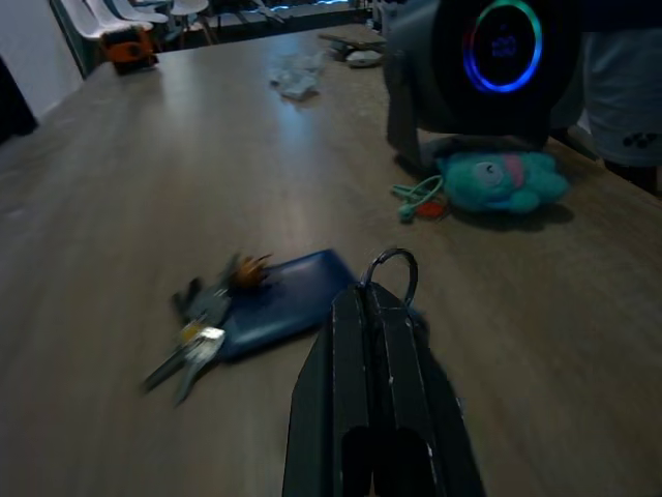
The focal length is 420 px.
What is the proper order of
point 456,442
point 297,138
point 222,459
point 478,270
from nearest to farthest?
point 456,442 < point 222,459 < point 478,270 < point 297,138

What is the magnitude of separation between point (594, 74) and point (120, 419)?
0.974m

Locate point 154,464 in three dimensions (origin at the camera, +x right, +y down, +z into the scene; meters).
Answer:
(-0.085, 0.102, 0.193)

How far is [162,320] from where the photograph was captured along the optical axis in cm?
27.1

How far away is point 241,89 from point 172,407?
57.0 cm

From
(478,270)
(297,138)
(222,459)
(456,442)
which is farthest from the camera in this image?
(297,138)

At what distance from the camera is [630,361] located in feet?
0.705

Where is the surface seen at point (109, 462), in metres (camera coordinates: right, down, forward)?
(-0.108, 0.103, 0.196)

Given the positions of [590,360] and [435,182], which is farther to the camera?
[435,182]

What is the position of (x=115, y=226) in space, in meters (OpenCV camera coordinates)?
(-0.200, -0.021, 0.376)

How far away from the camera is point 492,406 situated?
0.669 ft

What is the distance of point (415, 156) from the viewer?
379mm

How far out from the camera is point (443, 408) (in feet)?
0.226

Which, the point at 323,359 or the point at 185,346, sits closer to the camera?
the point at 323,359

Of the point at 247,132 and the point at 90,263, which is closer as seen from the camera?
the point at 90,263

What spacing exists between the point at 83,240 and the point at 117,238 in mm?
31

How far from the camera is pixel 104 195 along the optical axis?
1.408 feet

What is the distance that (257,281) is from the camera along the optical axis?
0.892ft

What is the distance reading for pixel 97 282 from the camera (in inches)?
12.25

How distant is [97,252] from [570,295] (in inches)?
14.14

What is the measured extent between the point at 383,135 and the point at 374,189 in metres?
0.124

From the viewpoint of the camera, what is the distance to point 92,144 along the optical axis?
551 millimetres

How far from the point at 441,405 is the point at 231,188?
372 mm
